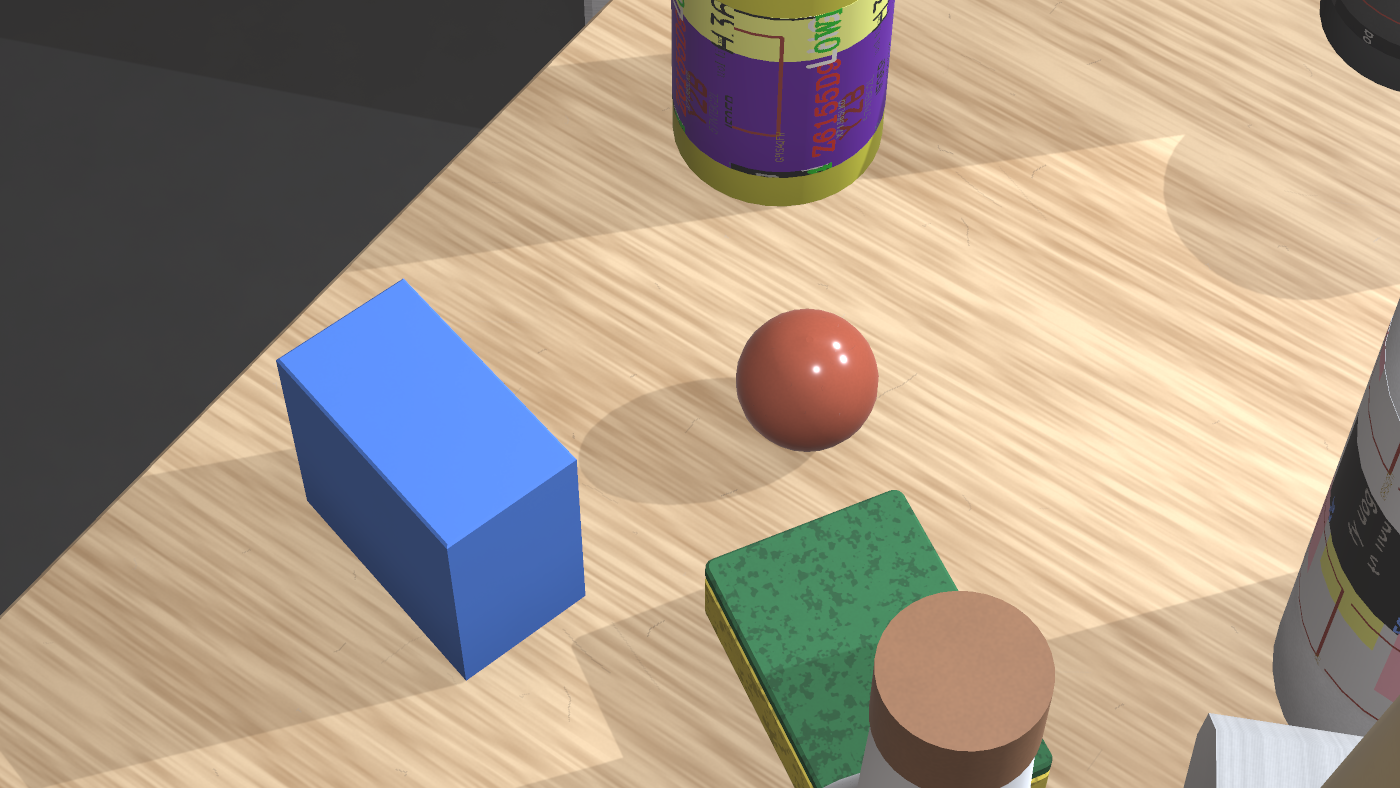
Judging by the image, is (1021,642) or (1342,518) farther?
(1342,518)

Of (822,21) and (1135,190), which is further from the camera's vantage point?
(1135,190)

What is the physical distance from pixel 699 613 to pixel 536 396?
0.299ft

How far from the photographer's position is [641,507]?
32.49 inches

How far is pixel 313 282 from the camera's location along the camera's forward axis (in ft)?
6.110

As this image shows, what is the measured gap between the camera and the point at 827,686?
761 mm

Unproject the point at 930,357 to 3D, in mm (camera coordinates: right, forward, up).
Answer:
(72, 856, 11)

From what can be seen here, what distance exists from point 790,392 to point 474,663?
0.396 ft

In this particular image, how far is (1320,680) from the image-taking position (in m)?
0.753

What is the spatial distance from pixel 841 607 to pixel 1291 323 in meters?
0.189

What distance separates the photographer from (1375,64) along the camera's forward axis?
911 mm

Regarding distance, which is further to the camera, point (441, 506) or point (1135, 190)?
point (1135, 190)

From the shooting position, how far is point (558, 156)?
2.951 feet

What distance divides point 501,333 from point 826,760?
0.621 feet

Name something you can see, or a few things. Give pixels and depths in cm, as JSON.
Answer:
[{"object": "box", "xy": [435, 477], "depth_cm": 74.1}]

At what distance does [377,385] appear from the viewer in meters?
0.757

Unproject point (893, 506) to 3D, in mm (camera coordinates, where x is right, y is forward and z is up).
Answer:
(56, 794, -32)

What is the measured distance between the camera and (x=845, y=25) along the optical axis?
82.2 centimetres
